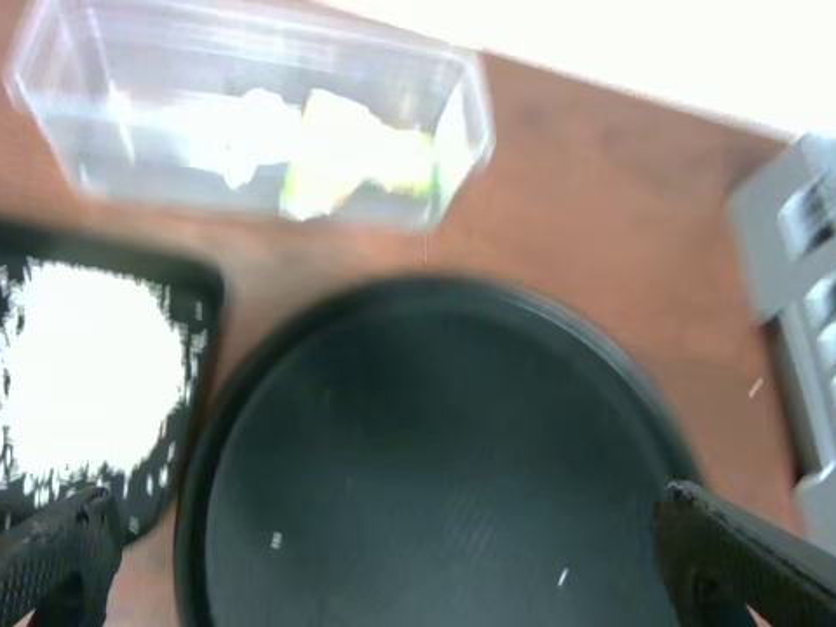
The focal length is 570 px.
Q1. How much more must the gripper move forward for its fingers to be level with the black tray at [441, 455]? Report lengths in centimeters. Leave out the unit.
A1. 23.8

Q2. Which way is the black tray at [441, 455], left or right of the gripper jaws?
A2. right

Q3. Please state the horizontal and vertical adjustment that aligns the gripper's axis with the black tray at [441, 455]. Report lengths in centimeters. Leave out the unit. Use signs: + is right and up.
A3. (3.6, -18.8)

